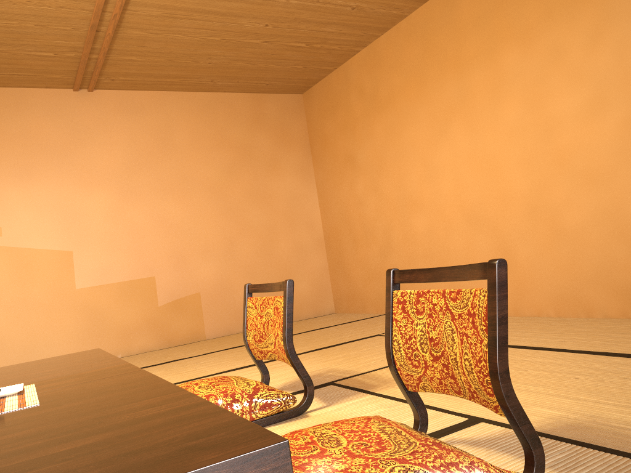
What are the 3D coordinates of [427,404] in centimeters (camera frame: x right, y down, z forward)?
(43, 60, 208)

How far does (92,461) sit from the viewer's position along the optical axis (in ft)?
2.65

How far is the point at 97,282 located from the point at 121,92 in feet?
5.97

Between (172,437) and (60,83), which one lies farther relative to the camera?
(60,83)

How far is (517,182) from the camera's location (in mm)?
3766

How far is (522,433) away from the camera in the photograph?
1.21 metres

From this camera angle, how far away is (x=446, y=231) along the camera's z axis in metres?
4.43

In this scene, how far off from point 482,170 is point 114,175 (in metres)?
3.31

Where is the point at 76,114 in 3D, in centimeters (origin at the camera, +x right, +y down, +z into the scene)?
(-219, -122, 501)

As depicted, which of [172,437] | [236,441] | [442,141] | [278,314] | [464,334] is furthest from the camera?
[442,141]

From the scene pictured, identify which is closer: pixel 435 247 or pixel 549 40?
pixel 549 40

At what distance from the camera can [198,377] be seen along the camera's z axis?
3396 millimetres

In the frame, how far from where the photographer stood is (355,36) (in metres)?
4.77

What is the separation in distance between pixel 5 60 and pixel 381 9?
9.69 feet

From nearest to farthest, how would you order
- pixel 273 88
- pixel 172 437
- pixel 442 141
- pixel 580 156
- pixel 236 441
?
pixel 236 441 < pixel 172 437 < pixel 580 156 < pixel 442 141 < pixel 273 88

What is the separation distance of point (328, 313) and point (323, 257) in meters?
0.63

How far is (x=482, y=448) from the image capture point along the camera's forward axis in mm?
1567

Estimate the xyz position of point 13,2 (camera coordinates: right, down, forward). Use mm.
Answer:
(-1903, -1545, 3439)

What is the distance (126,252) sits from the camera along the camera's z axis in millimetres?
5102

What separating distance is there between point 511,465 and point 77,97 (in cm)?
491

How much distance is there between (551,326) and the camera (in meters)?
3.32

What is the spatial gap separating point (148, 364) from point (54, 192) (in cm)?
184

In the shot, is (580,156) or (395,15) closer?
(580,156)
